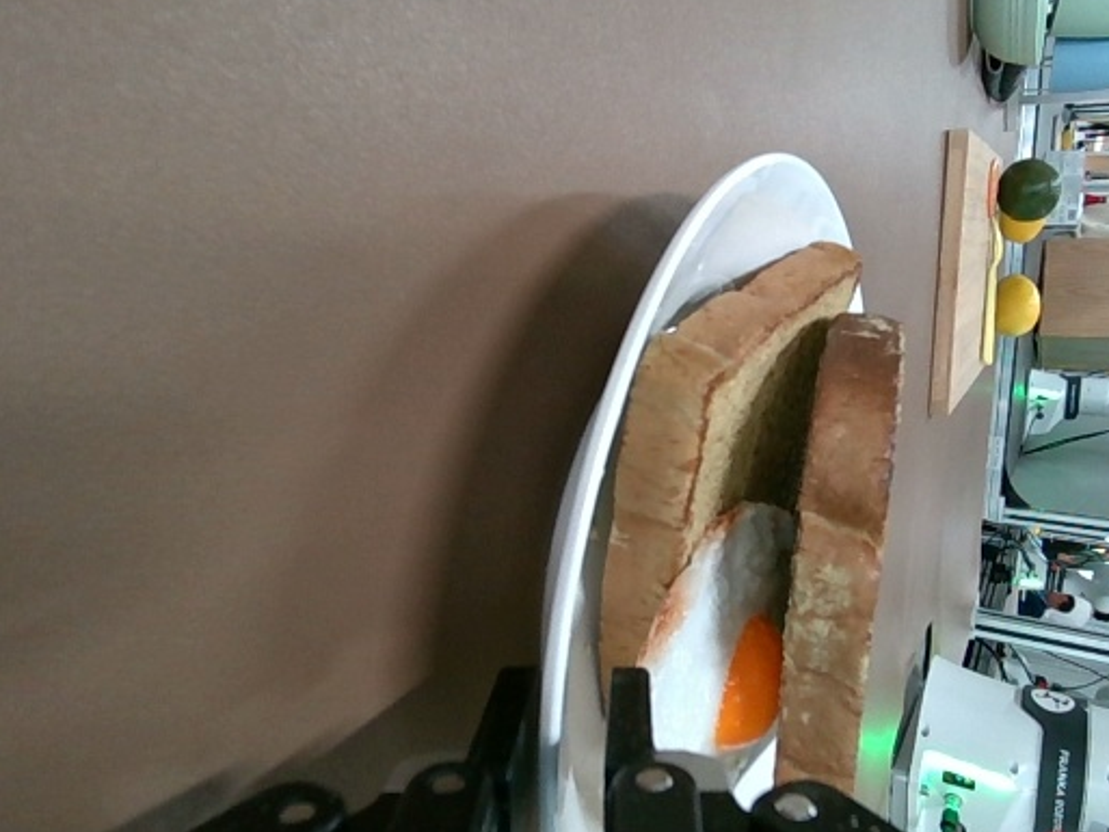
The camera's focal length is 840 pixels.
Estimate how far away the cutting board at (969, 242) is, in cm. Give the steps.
Real size: about 23.5 cm
Edges: (959, 402), (977, 137)
Apparent size = sqrt((977 - 959)^2 + (402 - 137)^2) = 266 px
Distance from the camera = focal length * real size / apparent size = 840 * 23.5 / 266 = 74.2 cm
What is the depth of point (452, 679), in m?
0.160
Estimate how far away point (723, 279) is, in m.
0.209
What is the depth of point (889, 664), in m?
0.653
